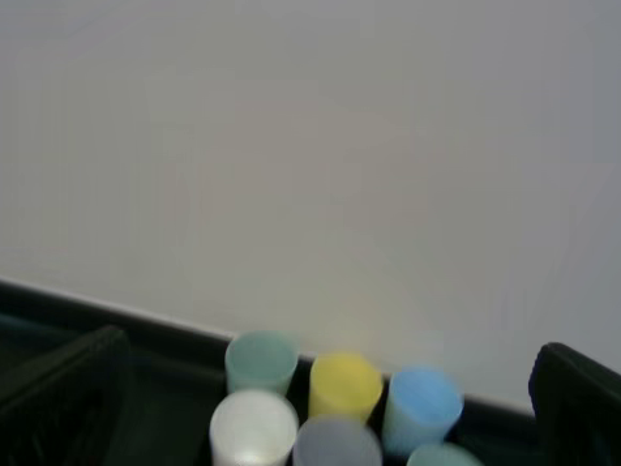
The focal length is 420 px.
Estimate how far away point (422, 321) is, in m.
0.457
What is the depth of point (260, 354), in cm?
46.1
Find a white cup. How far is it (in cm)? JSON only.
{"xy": [253, 432], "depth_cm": 38.4}
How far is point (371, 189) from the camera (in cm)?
41.8
